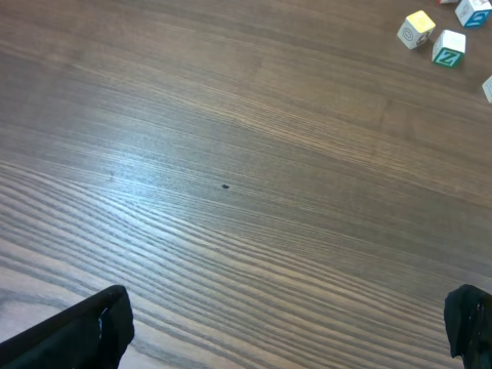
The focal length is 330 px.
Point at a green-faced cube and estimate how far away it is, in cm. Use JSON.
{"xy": [450, 44], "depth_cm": 41.8}
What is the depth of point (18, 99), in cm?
35.7
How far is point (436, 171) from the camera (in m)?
0.386
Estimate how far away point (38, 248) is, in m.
0.309
